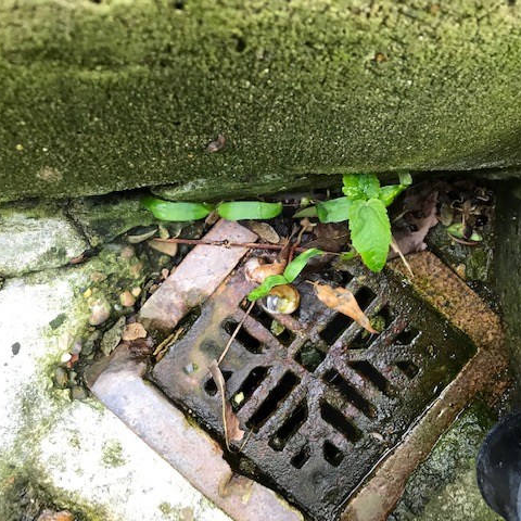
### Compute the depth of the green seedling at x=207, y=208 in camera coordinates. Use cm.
About 54.9 cm from the camera.

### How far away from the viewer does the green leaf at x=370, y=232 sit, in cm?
I'd say 52.0 cm.

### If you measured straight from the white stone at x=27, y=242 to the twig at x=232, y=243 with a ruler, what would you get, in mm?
Around 133 mm.

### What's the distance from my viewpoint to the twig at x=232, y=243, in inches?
Close to 22.5 in.

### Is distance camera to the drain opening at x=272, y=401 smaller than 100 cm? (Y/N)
Y

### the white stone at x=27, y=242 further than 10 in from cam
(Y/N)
Y

